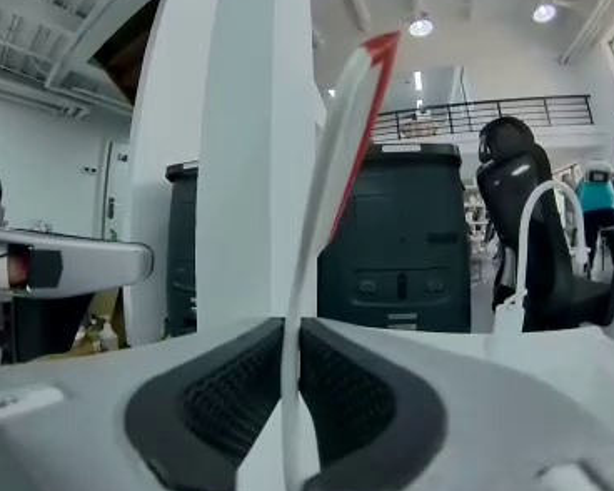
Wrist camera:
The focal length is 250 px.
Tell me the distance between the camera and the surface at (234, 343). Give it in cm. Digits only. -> 9
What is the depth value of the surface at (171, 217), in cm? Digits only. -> 104
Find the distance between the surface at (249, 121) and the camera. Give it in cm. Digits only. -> 47
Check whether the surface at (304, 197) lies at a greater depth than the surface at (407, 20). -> no
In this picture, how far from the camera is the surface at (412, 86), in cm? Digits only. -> 538
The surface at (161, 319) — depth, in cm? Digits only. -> 119
